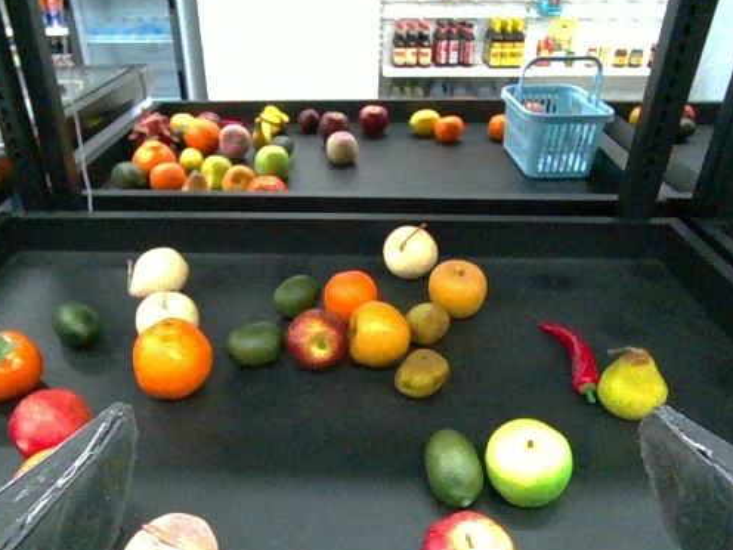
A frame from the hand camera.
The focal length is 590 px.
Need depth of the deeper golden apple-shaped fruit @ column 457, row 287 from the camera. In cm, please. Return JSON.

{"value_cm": 88.0}

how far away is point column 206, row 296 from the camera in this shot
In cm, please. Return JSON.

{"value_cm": 95.4}

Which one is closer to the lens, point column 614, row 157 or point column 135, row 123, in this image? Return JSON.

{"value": "point column 614, row 157"}

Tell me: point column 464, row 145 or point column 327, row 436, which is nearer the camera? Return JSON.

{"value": "point column 327, row 436"}

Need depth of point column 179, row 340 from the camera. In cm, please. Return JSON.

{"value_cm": 69.8}

